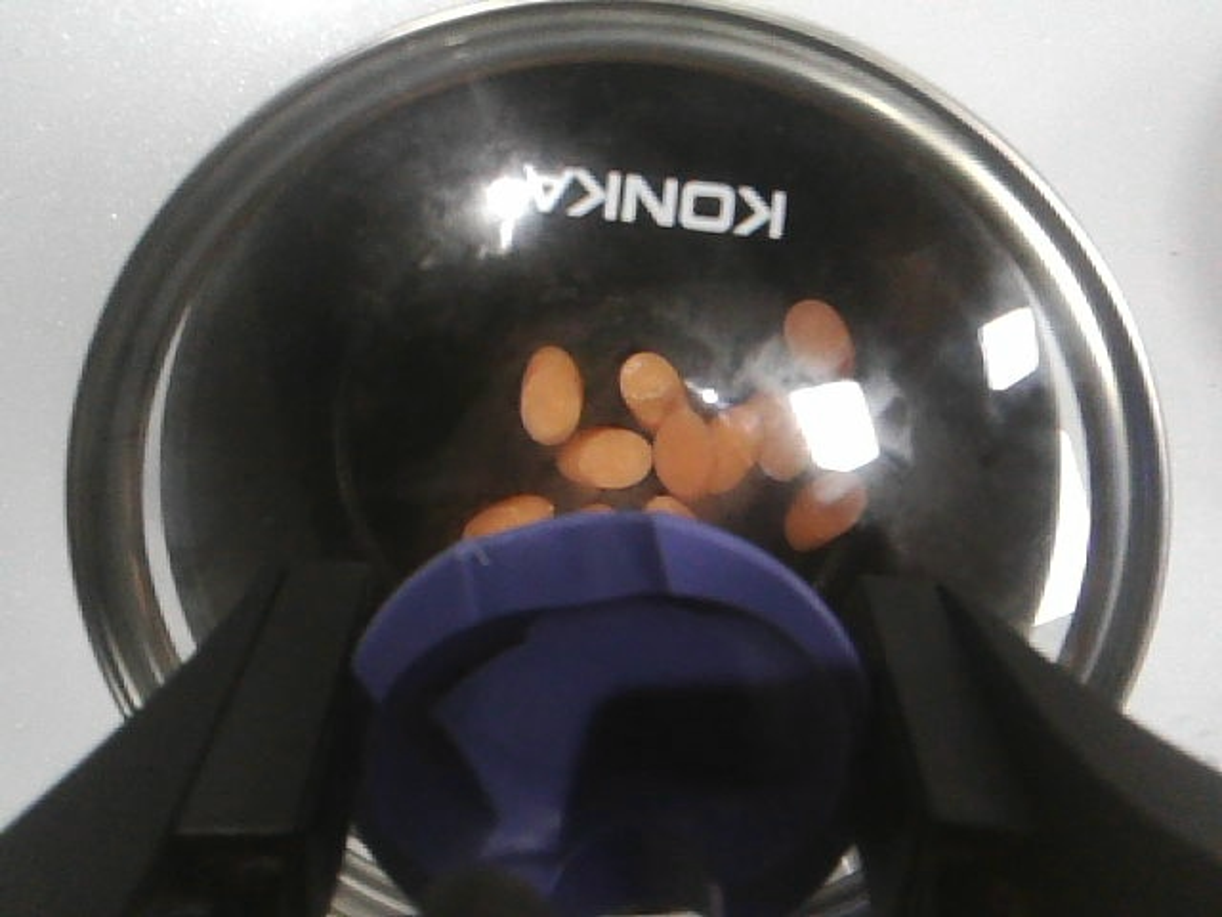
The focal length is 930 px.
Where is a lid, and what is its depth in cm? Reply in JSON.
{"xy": [642, 342], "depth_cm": 25.7}
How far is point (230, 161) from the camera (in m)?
0.20
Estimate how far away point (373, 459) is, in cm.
25.1
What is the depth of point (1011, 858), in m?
0.08
